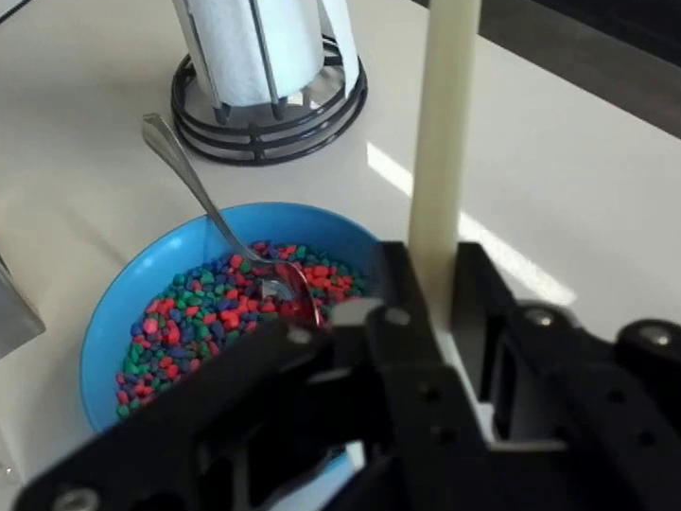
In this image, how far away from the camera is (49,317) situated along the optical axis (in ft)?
1.512

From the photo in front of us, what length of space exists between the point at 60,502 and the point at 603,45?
2.082m

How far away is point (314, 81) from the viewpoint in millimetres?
525

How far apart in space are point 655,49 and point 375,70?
1532mm

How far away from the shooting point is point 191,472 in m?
0.090

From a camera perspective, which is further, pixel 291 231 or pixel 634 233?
pixel 634 233

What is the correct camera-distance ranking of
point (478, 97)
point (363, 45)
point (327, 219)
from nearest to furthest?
point (327, 219)
point (478, 97)
point (363, 45)

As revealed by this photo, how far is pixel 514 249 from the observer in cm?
45.3

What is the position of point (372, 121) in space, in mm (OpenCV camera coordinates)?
(25, -106, 547)

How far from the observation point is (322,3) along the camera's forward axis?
1.545ft

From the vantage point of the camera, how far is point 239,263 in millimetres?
414

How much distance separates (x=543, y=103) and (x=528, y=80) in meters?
0.030

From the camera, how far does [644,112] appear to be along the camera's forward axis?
5.762 ft

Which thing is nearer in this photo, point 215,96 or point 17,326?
point 17,326

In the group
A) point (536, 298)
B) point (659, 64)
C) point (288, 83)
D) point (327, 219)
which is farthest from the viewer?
point (659, 64)

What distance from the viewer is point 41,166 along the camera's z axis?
0.560 meters

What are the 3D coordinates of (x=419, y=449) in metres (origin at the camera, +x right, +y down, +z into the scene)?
(0.010, 0.024, 0.087)

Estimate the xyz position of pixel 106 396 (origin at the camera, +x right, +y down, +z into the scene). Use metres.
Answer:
(-0.121, 0.073, 0.355)

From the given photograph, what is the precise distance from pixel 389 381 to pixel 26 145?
56.3 centimetres

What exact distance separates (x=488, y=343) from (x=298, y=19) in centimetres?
37.5

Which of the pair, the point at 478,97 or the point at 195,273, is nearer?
the point at 195,273

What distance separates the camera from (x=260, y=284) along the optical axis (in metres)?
0.408

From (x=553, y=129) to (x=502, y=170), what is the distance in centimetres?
5.7
